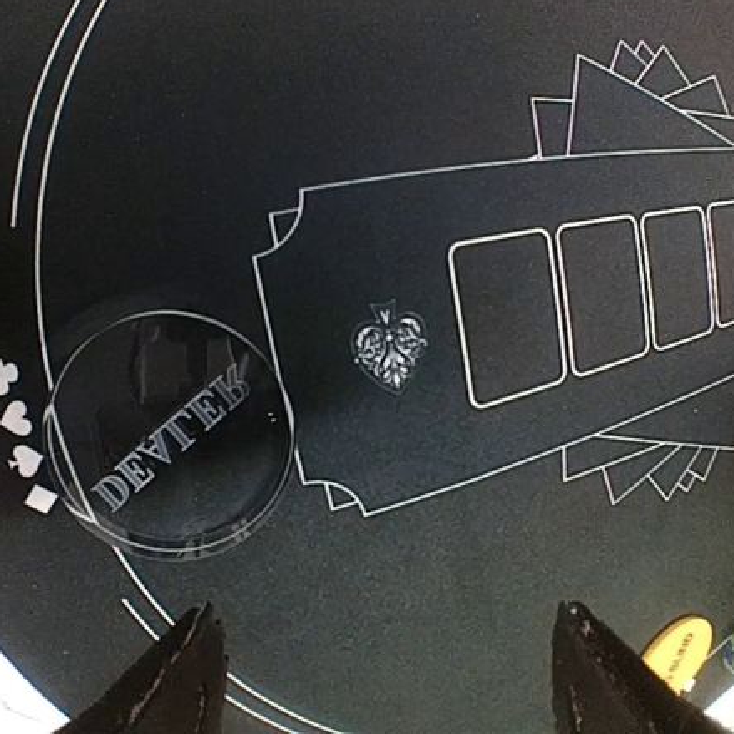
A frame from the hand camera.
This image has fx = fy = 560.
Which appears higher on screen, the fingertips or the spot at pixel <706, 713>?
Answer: the fingertips
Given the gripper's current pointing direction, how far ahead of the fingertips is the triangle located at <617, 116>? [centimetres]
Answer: 11.3 cm
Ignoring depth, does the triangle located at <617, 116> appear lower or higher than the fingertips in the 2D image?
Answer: higher
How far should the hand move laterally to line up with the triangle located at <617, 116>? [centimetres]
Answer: 7.4 cm right
